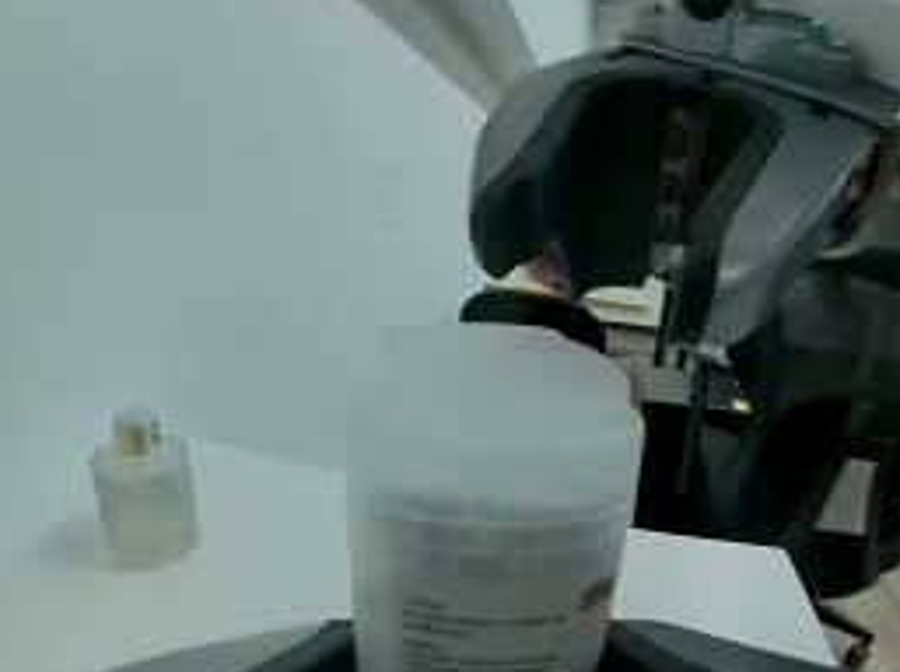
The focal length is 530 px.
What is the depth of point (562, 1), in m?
1.916
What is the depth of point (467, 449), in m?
0.066
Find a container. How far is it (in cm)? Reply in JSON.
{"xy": [488, 579], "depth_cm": 6.7}
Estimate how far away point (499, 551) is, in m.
0.066
